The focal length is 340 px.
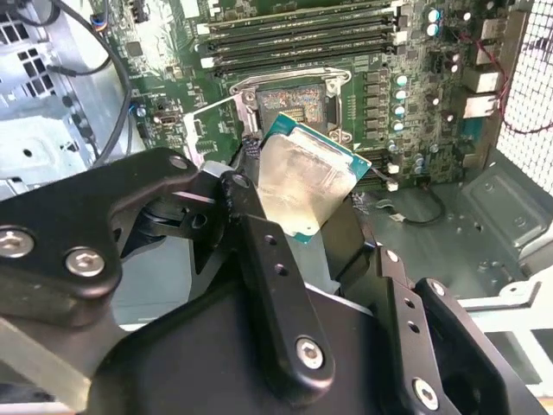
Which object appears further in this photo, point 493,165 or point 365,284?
point 493,165

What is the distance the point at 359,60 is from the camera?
10.90 inches

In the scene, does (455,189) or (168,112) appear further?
(455,189)

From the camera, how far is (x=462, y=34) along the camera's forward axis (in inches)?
10.21

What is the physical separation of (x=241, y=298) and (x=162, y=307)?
20.4 centimetres

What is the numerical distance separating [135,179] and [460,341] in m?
0.098

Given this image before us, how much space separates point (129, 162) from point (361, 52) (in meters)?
0.237

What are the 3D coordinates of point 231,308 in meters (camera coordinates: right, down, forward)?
(-0.009, 0.021, 0.071)

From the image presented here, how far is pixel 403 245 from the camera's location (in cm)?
28.9

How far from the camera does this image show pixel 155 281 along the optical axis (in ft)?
0.939

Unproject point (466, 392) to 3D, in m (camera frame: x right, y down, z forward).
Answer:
(0.049, 0.048, 0.087)

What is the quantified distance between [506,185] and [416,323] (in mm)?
227

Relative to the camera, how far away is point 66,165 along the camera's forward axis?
0.803 feet

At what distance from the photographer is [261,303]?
0.226ft

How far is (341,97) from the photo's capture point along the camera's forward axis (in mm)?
294

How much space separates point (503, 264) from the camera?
0.773ft

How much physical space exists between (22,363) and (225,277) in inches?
1.80

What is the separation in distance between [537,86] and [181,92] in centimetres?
26.5

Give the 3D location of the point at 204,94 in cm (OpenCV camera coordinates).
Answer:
(-6.1, -9.6, 29.6)

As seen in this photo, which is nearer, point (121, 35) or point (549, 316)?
point (549, 316)

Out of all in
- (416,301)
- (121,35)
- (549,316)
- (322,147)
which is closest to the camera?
(416,301)

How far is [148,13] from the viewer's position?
26.0 centimetres

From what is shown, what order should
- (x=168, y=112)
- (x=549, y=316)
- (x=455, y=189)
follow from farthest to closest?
(x=455, y=189), (x=168, y=112), (x=549, y=316)
